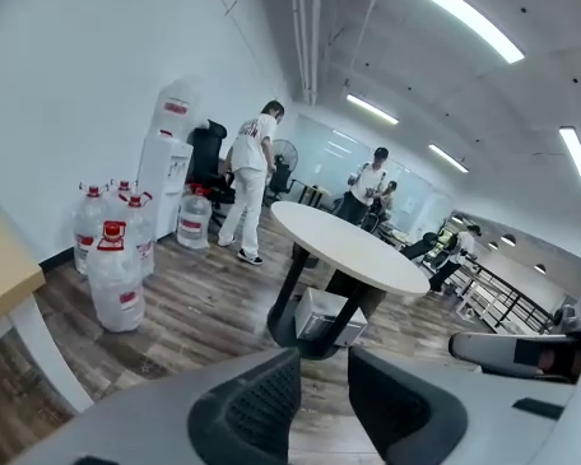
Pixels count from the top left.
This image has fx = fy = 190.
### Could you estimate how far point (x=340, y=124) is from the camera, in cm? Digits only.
514.6

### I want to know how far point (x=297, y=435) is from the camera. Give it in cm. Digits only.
63.9

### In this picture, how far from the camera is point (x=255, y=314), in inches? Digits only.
53.9

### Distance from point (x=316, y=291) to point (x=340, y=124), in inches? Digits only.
209.0

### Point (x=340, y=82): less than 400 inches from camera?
Yes.

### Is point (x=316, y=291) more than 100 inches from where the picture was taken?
No.

